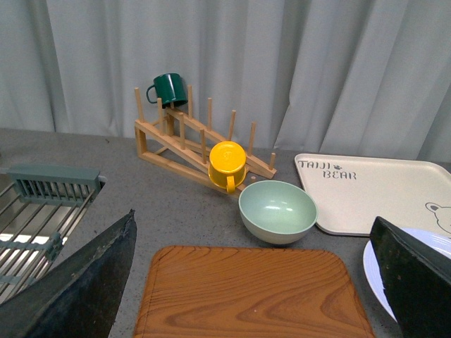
fingers to the wooden board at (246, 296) forward along the gripper's pointing direction = 17.3 cm.
